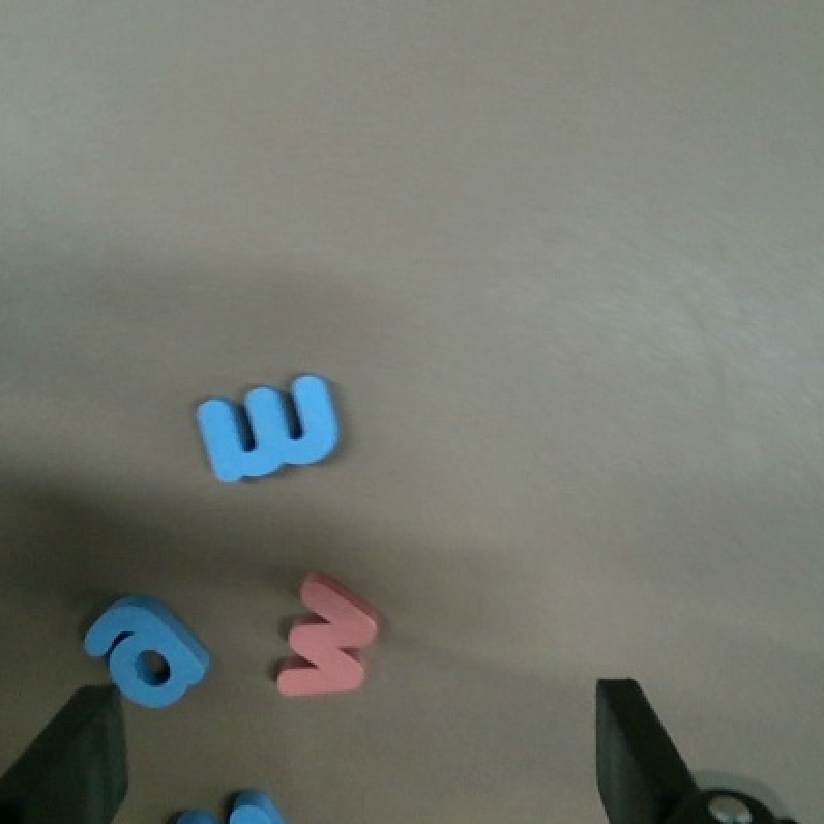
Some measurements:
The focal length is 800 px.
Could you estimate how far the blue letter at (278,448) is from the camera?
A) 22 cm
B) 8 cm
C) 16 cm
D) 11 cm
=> A)
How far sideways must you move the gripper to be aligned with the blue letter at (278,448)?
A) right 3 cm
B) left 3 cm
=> B)
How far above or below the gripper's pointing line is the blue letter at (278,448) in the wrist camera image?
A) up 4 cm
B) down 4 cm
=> A)
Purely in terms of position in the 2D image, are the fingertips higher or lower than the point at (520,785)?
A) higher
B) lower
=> A)
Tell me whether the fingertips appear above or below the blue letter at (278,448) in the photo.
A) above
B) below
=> B)
